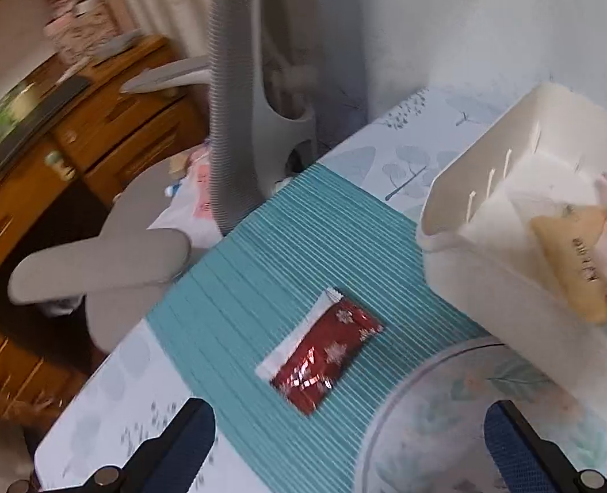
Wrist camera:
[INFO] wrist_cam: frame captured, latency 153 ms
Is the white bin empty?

No, it isn't.

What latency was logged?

The logged latency was 153 ms.

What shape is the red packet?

Rectangular

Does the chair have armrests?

Yes

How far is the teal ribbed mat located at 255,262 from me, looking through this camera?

313 millimeters

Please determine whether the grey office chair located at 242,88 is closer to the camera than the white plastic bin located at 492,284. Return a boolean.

False

